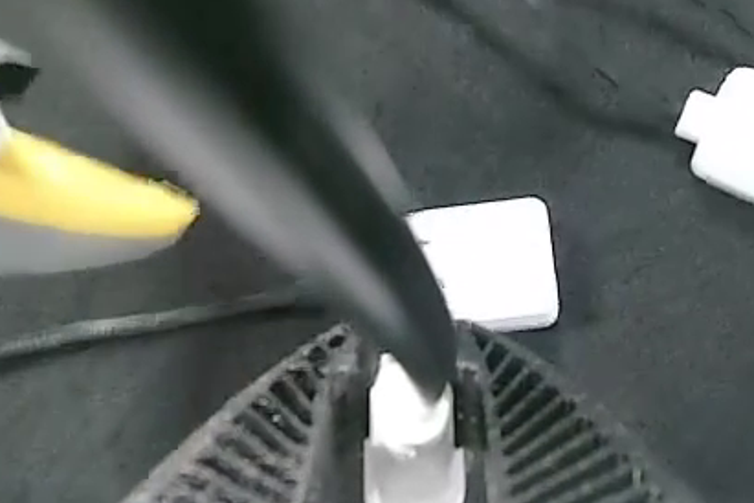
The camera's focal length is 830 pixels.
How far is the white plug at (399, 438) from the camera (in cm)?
11.6
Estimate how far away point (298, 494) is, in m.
0.09
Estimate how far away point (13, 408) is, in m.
0.22
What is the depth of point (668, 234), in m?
0.23
